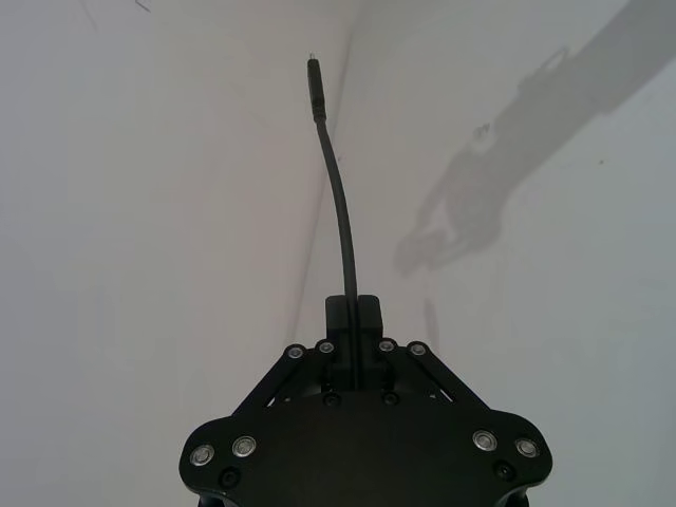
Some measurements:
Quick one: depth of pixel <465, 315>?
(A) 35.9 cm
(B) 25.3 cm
A
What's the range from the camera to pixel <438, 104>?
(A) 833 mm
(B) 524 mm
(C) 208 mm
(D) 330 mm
B
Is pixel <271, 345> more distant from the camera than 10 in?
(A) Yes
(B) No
A
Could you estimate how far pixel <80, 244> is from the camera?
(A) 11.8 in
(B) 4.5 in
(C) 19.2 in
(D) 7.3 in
C
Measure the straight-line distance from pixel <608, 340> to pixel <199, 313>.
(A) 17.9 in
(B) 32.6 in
A
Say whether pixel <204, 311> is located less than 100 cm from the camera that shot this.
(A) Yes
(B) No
A
